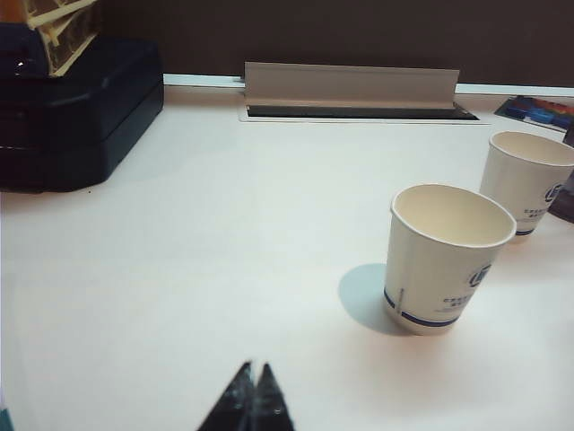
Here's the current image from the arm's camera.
<question>i need the depth for the paper cup at (x=443, y=255)
If something is missing from the image, reply 'not visible'.</question>
<answer>~23.4 cm</answer>
<question>Along the viewing direction, how far away is the spot at (x=500, y=136)?</question>
<answer>~37.8 cm</answer>
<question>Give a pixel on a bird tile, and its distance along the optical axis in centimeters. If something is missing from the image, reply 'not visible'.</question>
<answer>not visible</answer>
